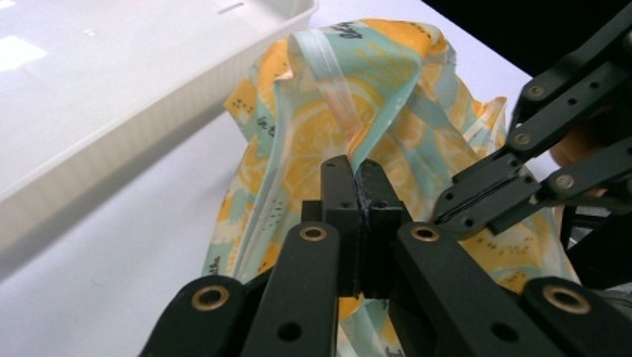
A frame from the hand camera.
**Question:** how far away is the spot at x=209, y=70 from the camera in this shot
Tell me briefly.
**Answer:** The spot at x=209, y=70 sits 20.4 cm from the camera.

**Question:** how far away is the spot at x=568, y=106 from the camera in this shot
Tell me briefly.
**Answer:** The spot at x=568, y=106 sits 12.5 cm from the camera.

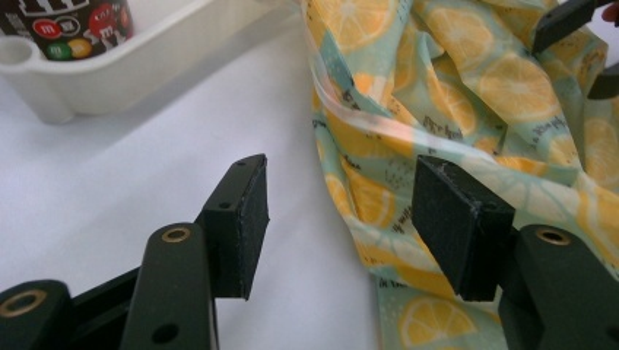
**Question:** how far away is the spot at x=208, y=45 from the camera in this shot
Tell me briefly.
**Answer:** The spot at x=208, y=45 sits 18.1 cm from the camera.

**Question:** how far away is the spot at x=368, y=155 from the camera in this shot
Tell me briefly.
**Answer:** The spot at x=368, y=155 sits 15.3 cm from the camera.

